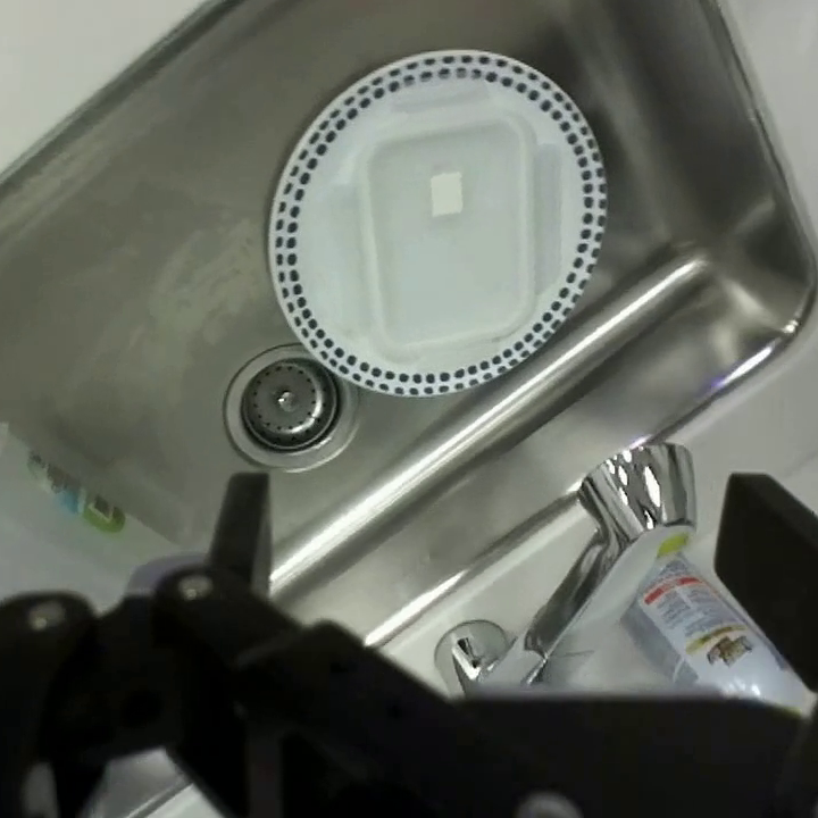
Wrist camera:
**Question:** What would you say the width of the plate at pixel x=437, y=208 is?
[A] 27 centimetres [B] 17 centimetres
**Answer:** [A] 27 centimetres

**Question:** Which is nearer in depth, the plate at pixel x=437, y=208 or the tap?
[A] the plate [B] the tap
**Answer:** [B] the tap

